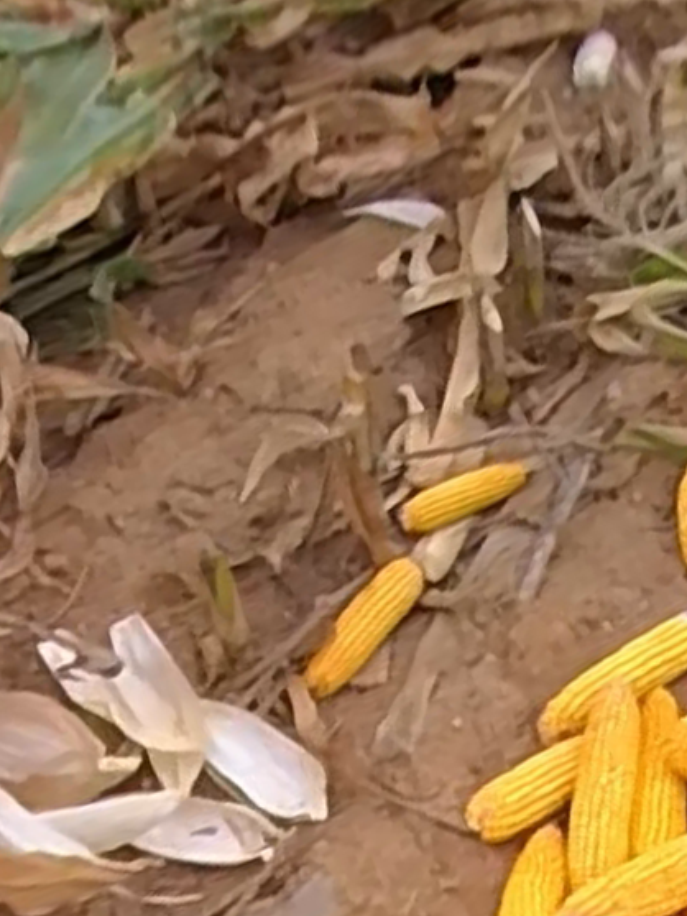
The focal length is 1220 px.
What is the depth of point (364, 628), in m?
1.218
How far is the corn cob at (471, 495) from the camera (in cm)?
138.4
